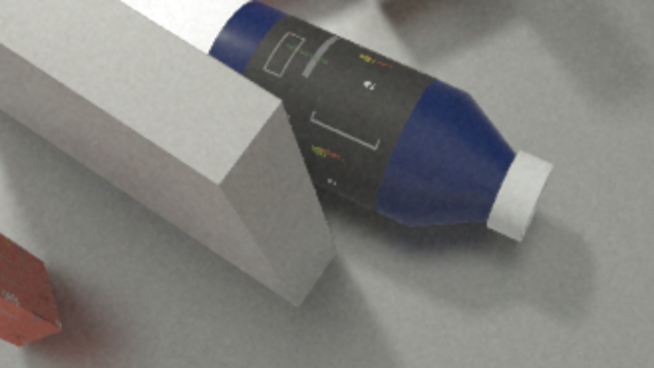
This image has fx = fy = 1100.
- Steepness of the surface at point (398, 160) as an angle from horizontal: 30 deg
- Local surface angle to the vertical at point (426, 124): 86 deg
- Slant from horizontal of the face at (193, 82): 0 deg
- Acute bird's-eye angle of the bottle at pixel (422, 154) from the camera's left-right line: 27 deg
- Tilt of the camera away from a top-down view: 18 deg
